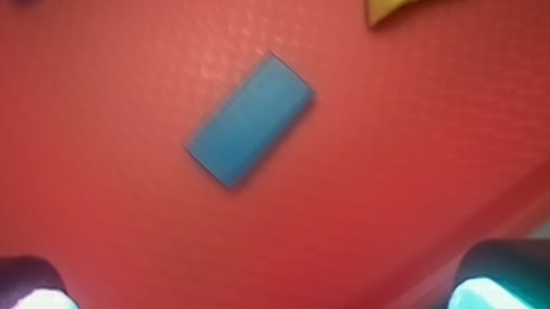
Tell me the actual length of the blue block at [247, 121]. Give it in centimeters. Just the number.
6.1
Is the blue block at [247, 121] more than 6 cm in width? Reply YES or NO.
NO.
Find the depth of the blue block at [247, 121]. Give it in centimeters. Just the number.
23.5
